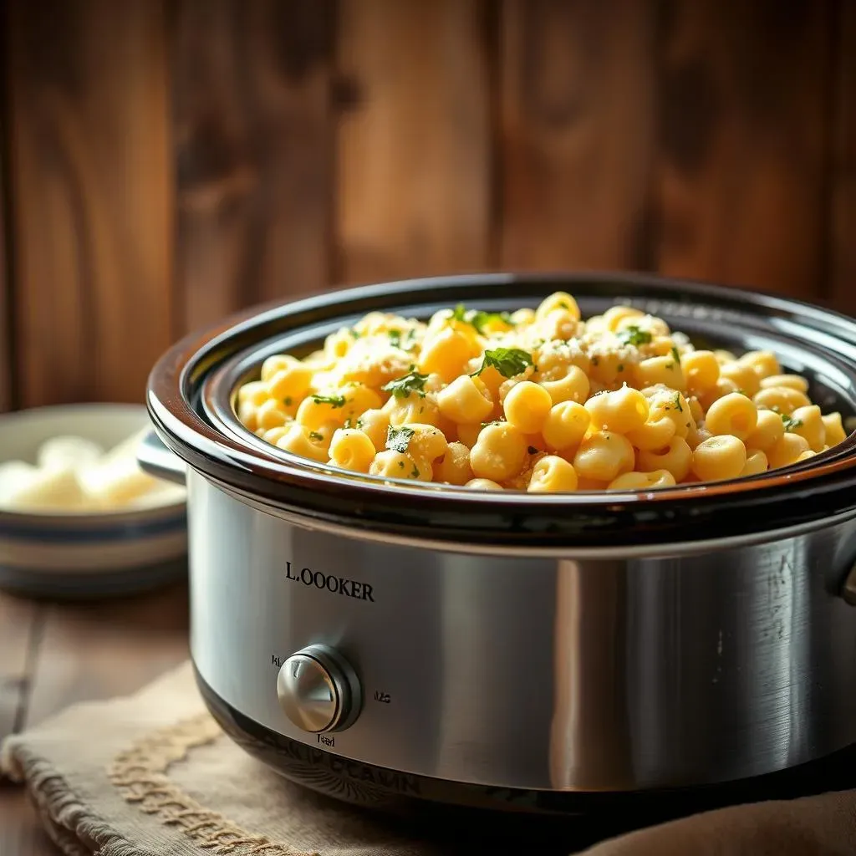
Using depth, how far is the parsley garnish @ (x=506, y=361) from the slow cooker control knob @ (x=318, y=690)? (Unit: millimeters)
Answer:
About 161 mm
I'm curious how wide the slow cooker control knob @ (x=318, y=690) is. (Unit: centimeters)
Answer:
About 3.5 cm
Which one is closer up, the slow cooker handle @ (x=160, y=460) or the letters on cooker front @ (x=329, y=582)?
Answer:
The letters on cooker front
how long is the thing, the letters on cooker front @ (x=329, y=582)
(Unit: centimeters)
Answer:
About 3.5 cm
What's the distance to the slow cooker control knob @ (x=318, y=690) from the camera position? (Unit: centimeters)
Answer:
About 75.5 cm
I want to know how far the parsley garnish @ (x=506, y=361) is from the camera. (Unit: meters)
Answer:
About 0.816 m
